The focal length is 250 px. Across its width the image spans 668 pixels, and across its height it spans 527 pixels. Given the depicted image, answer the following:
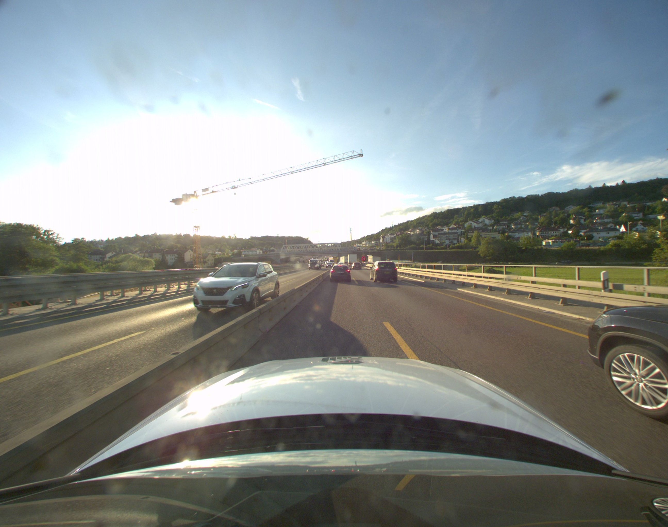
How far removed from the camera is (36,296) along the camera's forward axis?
814 cm

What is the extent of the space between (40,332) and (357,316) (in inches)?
293

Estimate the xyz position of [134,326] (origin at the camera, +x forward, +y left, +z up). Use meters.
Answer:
(6.36, 5.19, -1.61)

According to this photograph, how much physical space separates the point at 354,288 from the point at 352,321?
8.15 m

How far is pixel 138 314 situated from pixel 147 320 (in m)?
1.28

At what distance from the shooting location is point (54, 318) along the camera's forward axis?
293 inches

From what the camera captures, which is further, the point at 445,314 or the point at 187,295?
the point at 187,295

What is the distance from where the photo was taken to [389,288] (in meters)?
14.4

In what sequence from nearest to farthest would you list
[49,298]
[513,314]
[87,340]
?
[87,340] → [513,314] → [49,298]

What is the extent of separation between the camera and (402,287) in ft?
48.7

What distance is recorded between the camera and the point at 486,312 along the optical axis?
24.2 feet

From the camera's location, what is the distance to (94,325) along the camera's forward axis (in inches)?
251

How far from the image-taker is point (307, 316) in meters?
7.24

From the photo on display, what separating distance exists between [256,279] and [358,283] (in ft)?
33.6

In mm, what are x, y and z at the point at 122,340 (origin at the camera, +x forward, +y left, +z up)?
(5054, 4370, -1561)

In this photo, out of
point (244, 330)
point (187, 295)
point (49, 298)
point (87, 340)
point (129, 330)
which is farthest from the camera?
point (187, 295)

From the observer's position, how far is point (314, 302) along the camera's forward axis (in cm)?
968

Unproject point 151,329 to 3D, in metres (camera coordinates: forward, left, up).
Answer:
(5.91, 4.42, -1.57)

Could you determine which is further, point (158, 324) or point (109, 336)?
point (158, 324)

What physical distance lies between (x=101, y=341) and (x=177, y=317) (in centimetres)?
217

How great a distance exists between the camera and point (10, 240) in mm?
59859

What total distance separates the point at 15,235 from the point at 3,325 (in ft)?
285

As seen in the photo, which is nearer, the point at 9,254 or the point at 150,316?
the point at 150,316
